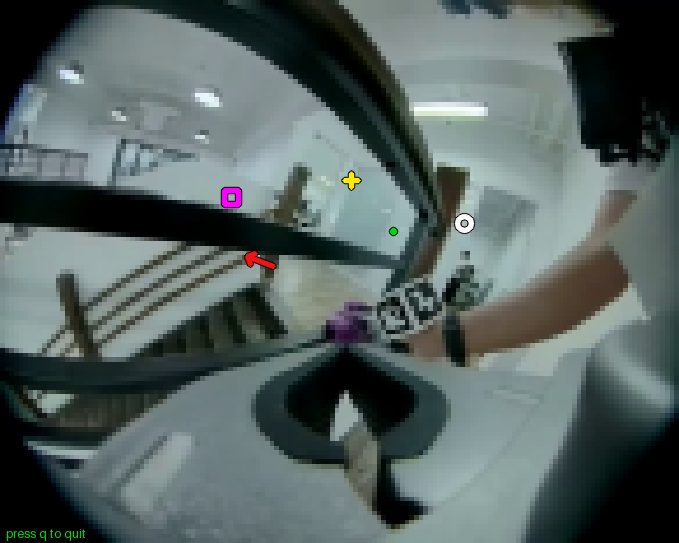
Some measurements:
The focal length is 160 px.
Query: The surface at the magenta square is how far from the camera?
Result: The depth is 1.19 m.
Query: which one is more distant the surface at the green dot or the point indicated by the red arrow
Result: The surface at the green dot lies farther out.
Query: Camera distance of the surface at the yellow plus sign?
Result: Approximately 3.33 m.
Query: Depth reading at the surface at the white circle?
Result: 2.01 m from the camera.
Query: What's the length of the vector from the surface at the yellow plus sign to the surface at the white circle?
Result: My estimate is 2.43 m.
